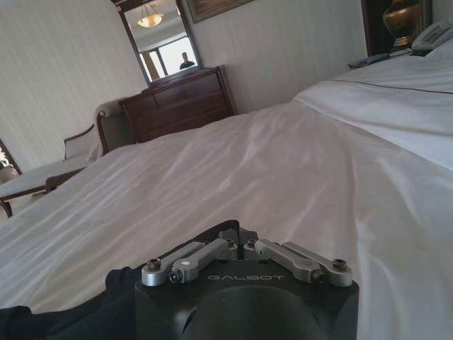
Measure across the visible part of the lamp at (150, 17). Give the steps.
True span ≈ 21.2 cm
Edge pixels: (142, 13), (159, 22)
Span in the image = √((159 − 142)² + (22 − 13)²) = 19 px
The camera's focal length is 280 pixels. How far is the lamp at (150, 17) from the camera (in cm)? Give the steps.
Depth = focal length × true span ÷ span in the image = 280 × 21.2 ÷ 19 = 312.4 cm
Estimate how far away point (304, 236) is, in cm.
41.4
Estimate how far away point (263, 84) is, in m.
3.237
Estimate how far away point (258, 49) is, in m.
3.102
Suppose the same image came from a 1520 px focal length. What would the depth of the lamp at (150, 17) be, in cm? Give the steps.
Depth = focal length × true span ÷ span in the image = 1520 × 21.2 ÷ 19 = 1696.0 cm
